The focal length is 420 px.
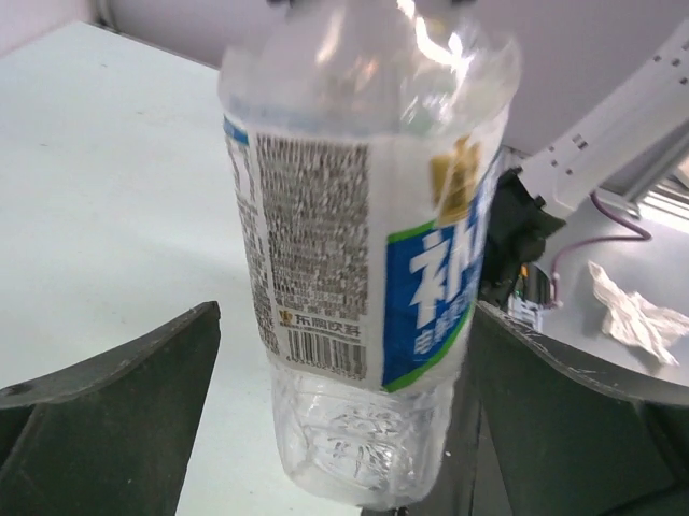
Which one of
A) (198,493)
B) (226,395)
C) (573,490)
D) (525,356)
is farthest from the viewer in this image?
(226,395)

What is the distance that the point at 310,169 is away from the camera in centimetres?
8.8

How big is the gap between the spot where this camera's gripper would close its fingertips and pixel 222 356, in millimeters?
316

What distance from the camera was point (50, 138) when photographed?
0.56 m

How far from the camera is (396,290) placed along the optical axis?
0.10 meters

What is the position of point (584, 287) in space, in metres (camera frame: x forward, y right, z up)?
(0.587, 0.331, -0.037)

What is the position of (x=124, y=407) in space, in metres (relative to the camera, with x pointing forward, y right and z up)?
(0.085, -0.046, -0.030)

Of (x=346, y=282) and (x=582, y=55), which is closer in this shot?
(x=346, y=282)

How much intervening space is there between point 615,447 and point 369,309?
5.7 cm

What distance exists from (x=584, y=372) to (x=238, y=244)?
469mm

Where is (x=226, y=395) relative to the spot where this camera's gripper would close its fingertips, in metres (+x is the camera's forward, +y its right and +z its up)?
(0.257, -0.116, -0.112)

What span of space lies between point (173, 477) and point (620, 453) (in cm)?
10.3

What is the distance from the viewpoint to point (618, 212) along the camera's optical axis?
712 millimetres

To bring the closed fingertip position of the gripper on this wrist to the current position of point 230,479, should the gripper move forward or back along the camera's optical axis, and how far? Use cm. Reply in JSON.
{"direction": "forward", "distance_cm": 21.5}

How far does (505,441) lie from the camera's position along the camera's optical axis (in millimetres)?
114

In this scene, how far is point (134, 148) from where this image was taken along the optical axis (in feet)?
1.90

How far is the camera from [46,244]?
464mm

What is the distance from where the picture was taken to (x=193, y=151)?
59.8cm

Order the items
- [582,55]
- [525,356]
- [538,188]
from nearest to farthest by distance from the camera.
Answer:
[525,356] → [538,188] → [582,55]

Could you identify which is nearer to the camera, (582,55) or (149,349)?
(149,349)

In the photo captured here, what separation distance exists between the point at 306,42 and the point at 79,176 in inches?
22.03

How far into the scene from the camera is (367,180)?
0.09m

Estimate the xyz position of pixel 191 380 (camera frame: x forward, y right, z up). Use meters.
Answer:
(0.121, -0.046, -0.034)

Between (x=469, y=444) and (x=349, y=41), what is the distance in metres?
0.43

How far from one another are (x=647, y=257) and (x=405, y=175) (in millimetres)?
734

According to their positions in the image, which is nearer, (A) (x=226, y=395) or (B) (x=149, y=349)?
(B) (x=149, y=349)

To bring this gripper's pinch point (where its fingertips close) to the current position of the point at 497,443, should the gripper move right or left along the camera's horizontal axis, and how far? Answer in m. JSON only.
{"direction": "right", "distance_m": 0.045}
